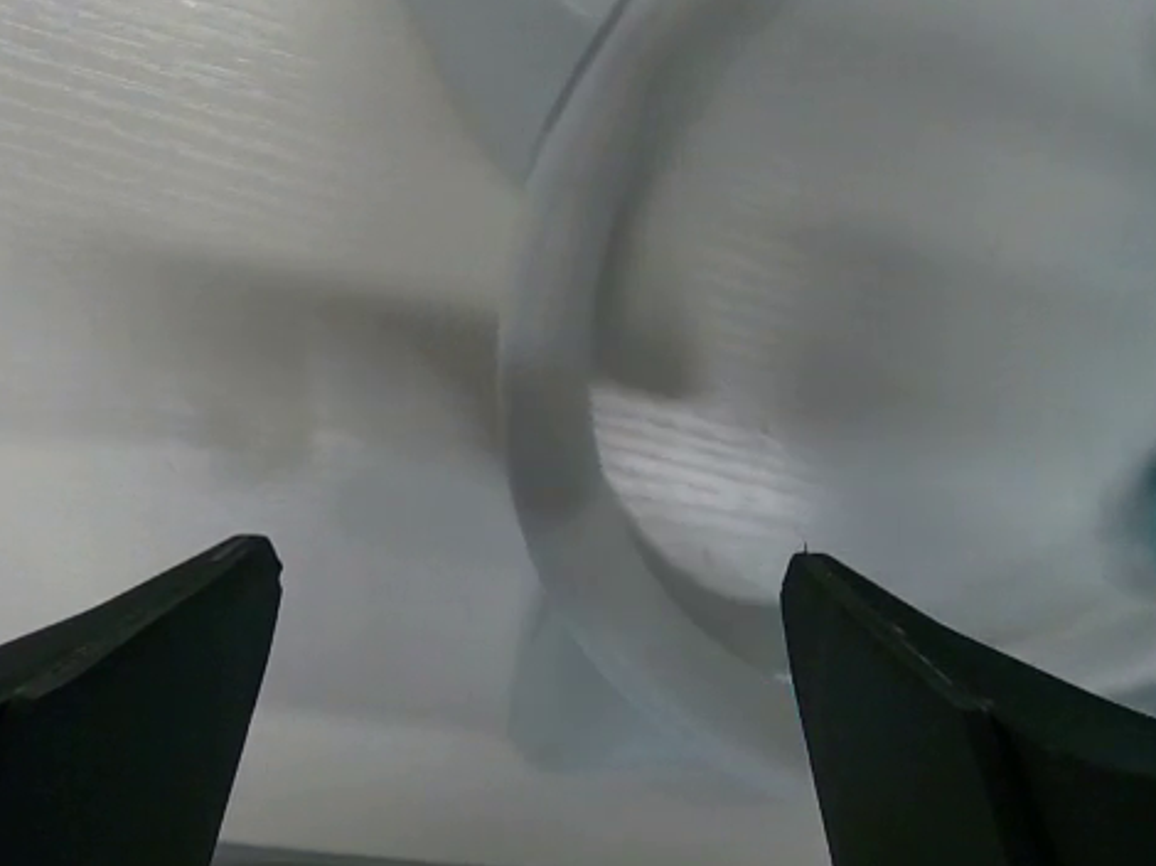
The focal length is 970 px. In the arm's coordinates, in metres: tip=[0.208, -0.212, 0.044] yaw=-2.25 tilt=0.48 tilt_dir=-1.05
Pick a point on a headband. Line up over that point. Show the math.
Headband: pixel (544, 385)
Going straight down, the gripper lands at: (498, 470)
Error right in the picture ≈ 0.008 m
Error up in the picture ≈ 0.017 m
Picture right, in the arm's axes = (cos(yaw), sin(yaw)) = (cos(-2.25), sin(-2.25)) = (-0.628, -0.778)
Picture up, in the arm's axes = (-sin(yaw), cos(yaw)) = (0.778, -0.628)
Move = error right * picture right + error up * picture up = 0.008 * (-0.628, -0.778) + 0.017 * (0.778, -0.628) = (0.008, -0.017) m
Goal = tip + move = (0.208, -0.212) + (0.008, -0.017) = (0.216, -0.229) m
Distance to move = sqrt(0.008^2 + (-0.017)^2) = 0.019 m
Lined up before the move (within 0.02 m)? 0.019 < 0.02, so yes
